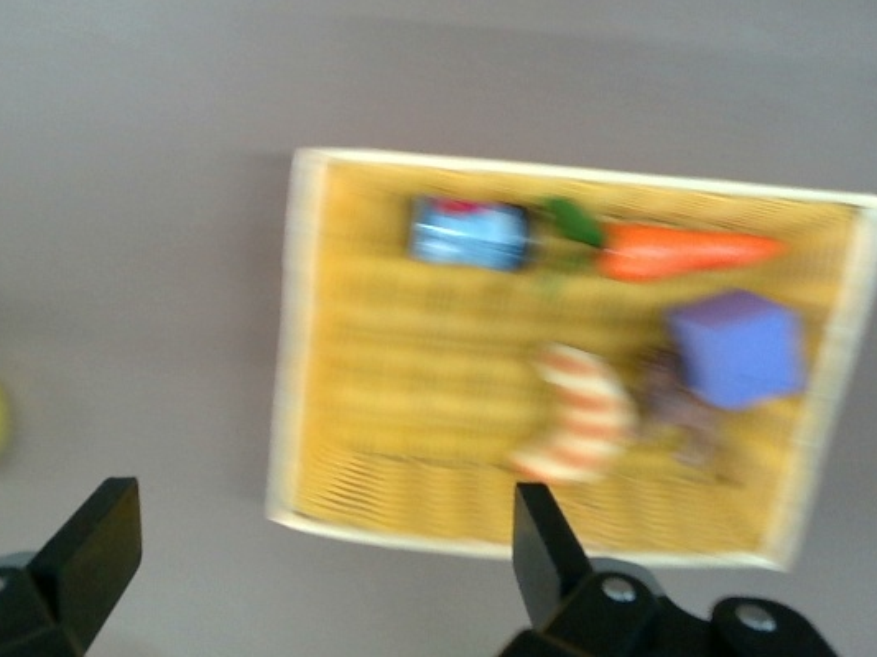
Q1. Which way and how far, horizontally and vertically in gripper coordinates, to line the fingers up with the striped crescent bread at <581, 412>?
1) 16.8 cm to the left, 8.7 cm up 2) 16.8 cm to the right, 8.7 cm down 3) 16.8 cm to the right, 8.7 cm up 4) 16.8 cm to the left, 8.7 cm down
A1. 2)

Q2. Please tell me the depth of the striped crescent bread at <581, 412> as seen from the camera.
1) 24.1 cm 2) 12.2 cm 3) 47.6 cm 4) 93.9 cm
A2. 3)

